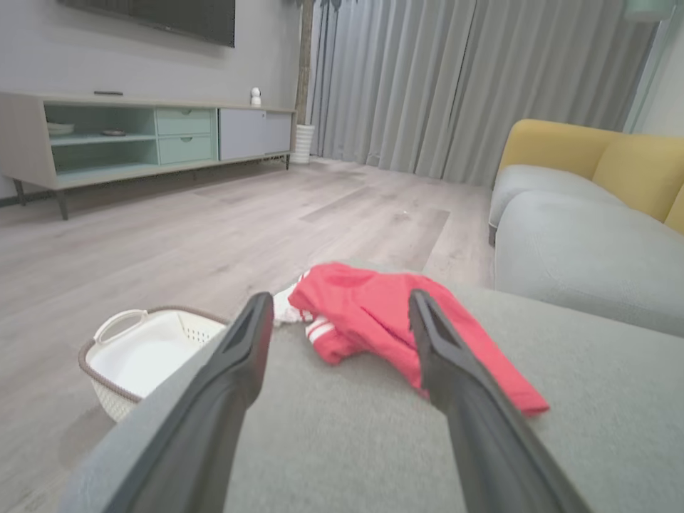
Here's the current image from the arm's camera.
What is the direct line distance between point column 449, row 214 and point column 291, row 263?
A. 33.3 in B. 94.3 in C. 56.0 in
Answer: C.
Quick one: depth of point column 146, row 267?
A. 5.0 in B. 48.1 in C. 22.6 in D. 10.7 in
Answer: B.
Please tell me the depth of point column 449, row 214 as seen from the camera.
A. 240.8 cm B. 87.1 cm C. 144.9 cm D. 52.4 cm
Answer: A.
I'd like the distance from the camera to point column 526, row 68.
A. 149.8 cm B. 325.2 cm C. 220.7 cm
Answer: B.
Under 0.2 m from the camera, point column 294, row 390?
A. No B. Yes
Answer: A.
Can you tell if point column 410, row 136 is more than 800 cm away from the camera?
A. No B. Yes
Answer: A.
